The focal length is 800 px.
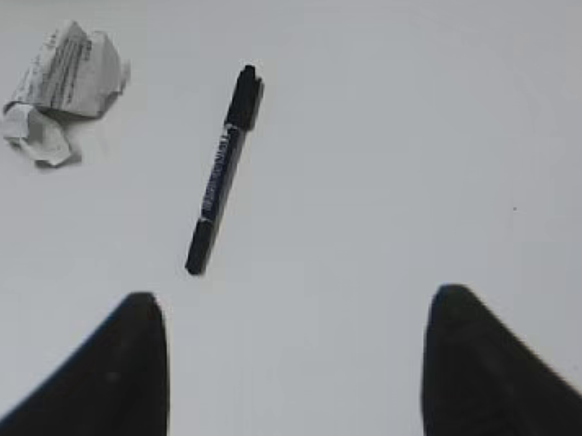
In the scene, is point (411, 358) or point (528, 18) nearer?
point (411, 358)

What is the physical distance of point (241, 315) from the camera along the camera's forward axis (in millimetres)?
371

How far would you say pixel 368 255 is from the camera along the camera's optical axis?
1.272 feet

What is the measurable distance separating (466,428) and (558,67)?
1.309 ft

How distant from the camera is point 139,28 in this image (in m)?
0.49

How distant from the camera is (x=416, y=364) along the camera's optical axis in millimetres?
355

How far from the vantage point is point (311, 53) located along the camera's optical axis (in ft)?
1.54

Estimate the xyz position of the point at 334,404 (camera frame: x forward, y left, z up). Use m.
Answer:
(0.346, -0.019, -0.079)

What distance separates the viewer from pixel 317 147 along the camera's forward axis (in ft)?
1.41

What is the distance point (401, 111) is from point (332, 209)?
78mm

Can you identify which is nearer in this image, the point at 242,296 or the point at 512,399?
the point at 512,399

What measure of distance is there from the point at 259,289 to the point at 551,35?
0.797 feet

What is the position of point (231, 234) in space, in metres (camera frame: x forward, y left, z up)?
(0.398, 0.029, -0.008)

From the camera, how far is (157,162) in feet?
1.40

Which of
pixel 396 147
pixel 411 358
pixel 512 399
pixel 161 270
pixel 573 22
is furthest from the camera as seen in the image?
pixel 573 22

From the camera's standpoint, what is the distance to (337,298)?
0.38 m

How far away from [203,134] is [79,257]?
95mm

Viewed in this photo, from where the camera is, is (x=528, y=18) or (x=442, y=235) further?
(x=528, y=18)

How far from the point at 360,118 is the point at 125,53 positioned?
14.8 cm

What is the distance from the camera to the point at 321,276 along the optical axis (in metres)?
0.38

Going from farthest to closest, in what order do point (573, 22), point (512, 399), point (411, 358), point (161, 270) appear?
point (573, 22), point (161, 270), point (411, 358), point (512, 399)

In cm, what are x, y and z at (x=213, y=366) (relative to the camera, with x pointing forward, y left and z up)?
(35.7, 3.4, -6.5)

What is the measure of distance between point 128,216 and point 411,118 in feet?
0.53
